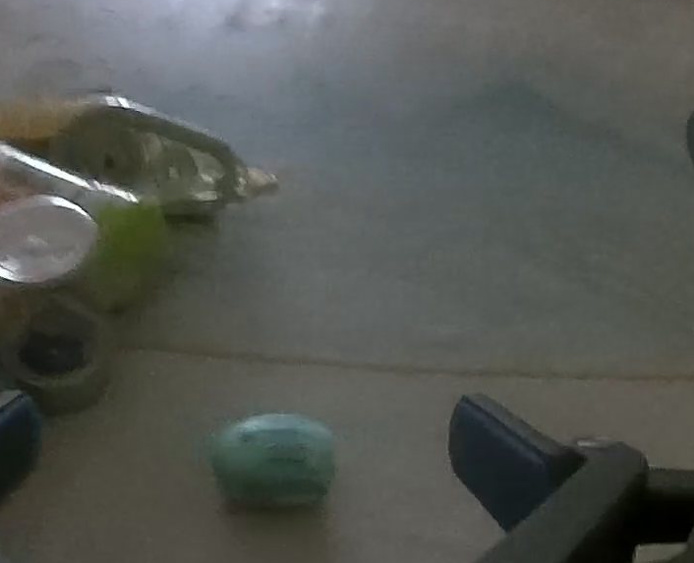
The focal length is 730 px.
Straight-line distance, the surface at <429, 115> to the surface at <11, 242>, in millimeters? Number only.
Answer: 267
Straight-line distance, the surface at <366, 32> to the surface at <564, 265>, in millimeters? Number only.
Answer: 225
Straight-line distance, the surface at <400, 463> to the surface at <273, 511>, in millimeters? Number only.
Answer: 50
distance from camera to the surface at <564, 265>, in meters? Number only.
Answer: 0.345
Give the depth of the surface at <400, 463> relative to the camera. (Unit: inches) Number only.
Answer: 10.2
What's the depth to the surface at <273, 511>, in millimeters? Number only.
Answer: 240
